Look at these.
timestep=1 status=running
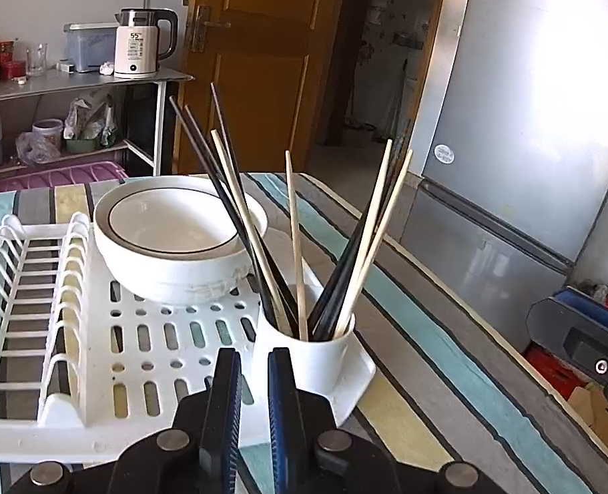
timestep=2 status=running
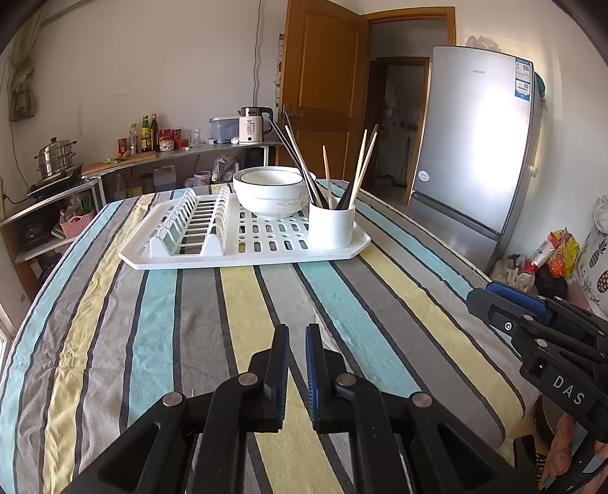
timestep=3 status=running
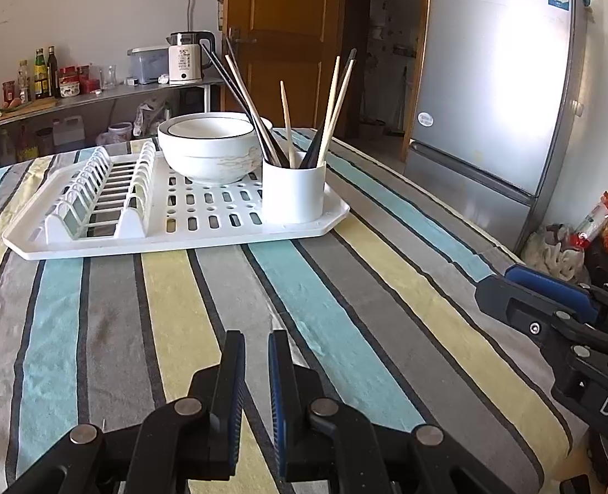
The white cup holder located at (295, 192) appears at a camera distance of 34.1 cm.
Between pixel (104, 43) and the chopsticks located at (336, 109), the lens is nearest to the chopsticks located at (336, 109).
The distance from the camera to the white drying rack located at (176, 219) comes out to 34.8 cm.
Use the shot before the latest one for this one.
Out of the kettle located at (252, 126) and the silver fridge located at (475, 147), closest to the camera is the silver fridge.
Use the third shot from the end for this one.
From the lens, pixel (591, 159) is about 74.5 cm away.
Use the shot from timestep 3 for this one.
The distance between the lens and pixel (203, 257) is 30.7 cm.
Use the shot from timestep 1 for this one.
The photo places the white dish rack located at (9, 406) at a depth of 21.9 cm.
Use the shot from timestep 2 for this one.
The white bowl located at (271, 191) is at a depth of 38.7 cm.
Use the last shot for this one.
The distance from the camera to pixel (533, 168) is 80.9 cm.
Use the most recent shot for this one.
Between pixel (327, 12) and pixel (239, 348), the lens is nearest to pixel (239, 348).
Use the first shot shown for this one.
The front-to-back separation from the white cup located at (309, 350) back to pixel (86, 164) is 118.8 cm.
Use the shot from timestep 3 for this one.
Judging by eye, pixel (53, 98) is 104.8 cm from the camera.
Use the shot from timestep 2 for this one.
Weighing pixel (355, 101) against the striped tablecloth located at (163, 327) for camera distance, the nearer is the striped tablecloth located at (163, 327).
